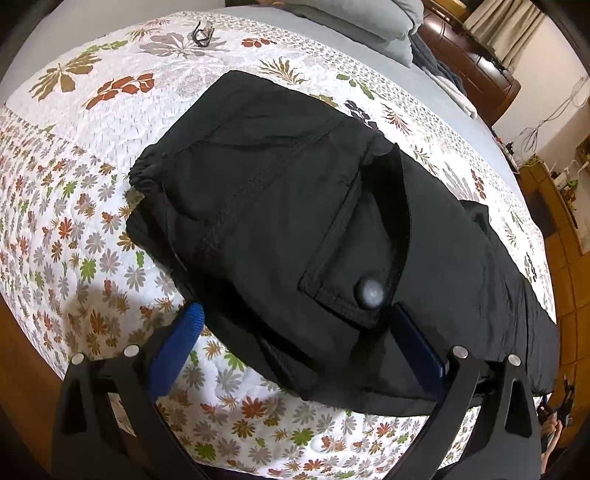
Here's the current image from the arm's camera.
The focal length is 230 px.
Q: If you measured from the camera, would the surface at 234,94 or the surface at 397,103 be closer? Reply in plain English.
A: Comparing the surface at 234,94 and the surface at 397,103, the smaller distance from the camera belongs to the surface at 234,94.
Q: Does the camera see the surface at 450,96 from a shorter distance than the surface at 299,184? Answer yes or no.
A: No.
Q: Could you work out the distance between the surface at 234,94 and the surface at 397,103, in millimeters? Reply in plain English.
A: Going straight from the surface at 234,94 to the surface at 397,103 covers 464 mm.
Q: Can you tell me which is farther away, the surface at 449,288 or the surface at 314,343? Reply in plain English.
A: Comparing the surface at 314,343 and the surface at 449,288, the more distant object is the surface at 449,288.
